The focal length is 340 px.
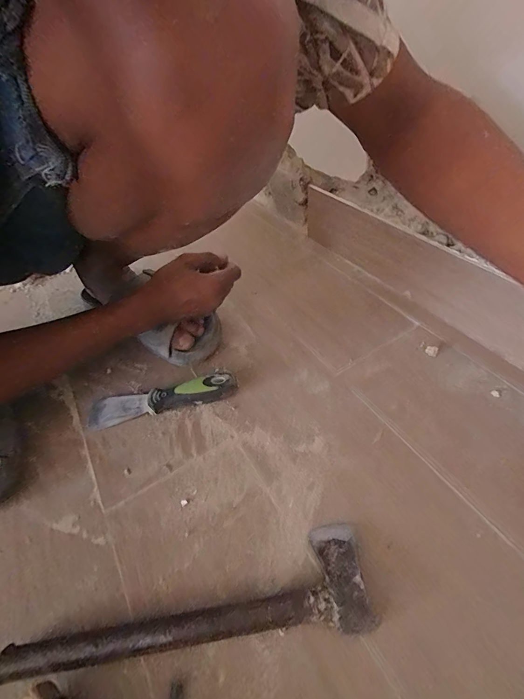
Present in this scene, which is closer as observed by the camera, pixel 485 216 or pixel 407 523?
pixel 485 216

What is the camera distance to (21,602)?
0.29 metres

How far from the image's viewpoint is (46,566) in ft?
1.02

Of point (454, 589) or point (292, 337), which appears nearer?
point (454, 589)

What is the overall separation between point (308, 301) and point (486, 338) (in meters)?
0.24

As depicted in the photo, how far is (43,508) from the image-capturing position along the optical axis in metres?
0.35

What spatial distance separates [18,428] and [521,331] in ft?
1.94

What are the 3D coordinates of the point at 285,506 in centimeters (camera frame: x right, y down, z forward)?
(2.3, 15.0, 32.9)

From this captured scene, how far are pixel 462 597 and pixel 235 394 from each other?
280 mm

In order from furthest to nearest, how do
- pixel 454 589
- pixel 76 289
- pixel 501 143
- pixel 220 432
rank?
pixel 76 289
pixel 220 432
pixel 454 589
pixel 501 143

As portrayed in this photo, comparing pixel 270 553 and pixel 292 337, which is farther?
pixel 292 337

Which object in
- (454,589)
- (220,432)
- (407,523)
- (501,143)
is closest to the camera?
(501,143)

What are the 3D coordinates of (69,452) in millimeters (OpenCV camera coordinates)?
(-217, 117, 387)

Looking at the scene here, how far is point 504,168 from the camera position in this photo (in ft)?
0.80

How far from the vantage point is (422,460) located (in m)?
0.34

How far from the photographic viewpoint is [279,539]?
0.31 m

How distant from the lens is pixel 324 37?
0.20m

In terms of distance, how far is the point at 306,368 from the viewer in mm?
438

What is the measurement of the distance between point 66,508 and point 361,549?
28.7cm

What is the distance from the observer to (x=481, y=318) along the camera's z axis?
0.42 m

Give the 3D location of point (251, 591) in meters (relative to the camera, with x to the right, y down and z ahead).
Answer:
(-0.008, 0.195, 0.277)

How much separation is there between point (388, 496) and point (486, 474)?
0.10 metres

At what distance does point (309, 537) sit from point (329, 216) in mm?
486
